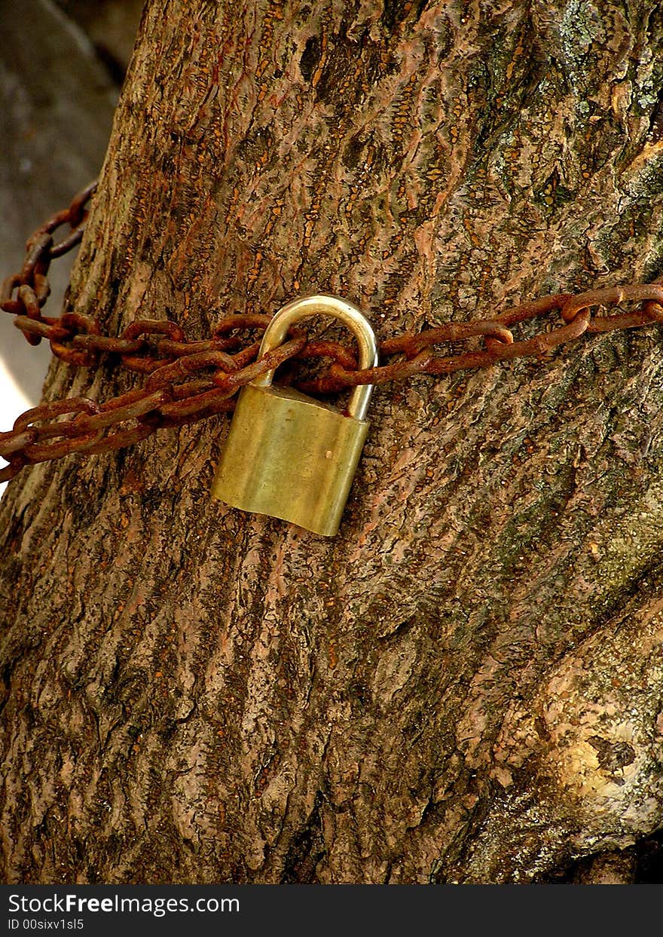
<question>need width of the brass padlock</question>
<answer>around 41 mm</answer>
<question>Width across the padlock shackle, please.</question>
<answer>around 34 mm</answer>
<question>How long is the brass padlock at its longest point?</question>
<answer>around 70 mm</answer>
